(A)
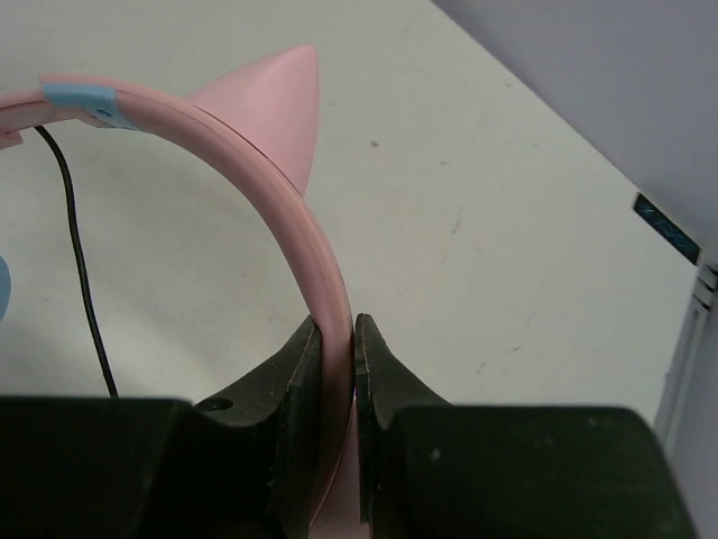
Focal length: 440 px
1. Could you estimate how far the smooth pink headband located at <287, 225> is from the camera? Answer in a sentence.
In camera coordinates, the smooth pink headband located at <287, 225> has a depth of 124 mm.
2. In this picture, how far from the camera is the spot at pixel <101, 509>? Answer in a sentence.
The spot at pixel <101, 509> appears at a camera distance of 30 mm.
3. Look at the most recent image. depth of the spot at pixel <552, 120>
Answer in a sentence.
The distance from the camera to the spot at pixel <552, 120> is 517 mm.
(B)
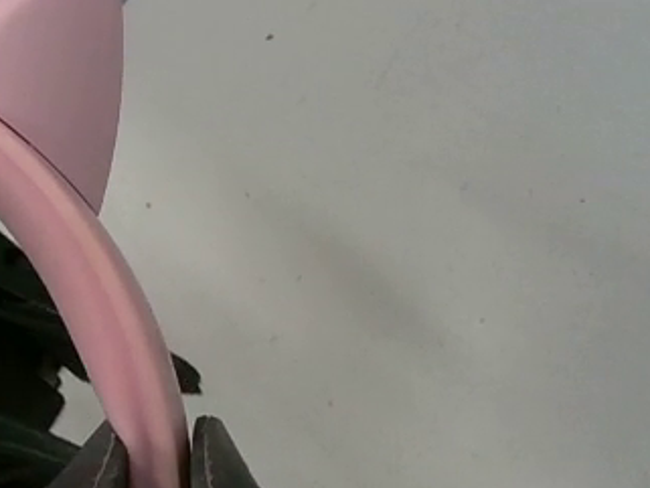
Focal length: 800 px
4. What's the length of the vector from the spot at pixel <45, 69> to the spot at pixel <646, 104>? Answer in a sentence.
Between the spot at pixel <45, 69> and the spot at pixel <646, 104>, the distance is 390 mm.
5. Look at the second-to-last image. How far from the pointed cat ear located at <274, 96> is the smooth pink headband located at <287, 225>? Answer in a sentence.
The distance separating the smooth pink headband located at <287, 225> and the pointed cat ear located at <274, 96> is roughly 49 mm.
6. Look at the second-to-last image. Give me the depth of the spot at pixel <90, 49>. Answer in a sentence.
The camera sees the spot at pixel <90, 49> at a depth of 357 mm.
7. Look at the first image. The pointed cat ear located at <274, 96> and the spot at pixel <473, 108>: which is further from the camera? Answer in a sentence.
From the camera's viewpoint, the farther of the pointed cat ear located at <274, 96> and the spot at pixel <473, 108> is the spot at pixel <473, 108>.
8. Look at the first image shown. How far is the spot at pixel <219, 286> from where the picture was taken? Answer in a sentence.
Relative to the camera, the spot at pixel <219, 286> sits at a depth of 334 mm.
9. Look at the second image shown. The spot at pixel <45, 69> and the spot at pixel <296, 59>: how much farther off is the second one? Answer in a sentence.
Relative to the camera, the spot at pixel <296, 59> is deeper than the spot at pixel <45, 69> by 494 mm.
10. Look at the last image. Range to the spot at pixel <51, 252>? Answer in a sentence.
Looking through the camera, the spot at pixel <51, 252> is about 123 mm away.
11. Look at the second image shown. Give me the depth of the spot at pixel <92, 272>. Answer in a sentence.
The spot at pixel <92, 272> lies at roughly 122 mm from the camera.
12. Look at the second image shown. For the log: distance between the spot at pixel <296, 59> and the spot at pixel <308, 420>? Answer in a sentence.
Going straight from the spot at pixel <296, 59> to the spot at pixel <308, 420> covers 295 mm.
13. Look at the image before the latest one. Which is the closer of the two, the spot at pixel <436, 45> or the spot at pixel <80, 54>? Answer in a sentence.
Comparing the spot at pixel <436, 45> with the spot at pixel <80, 54>, the nearer to the camera is the spot at pixel <80, 54>.
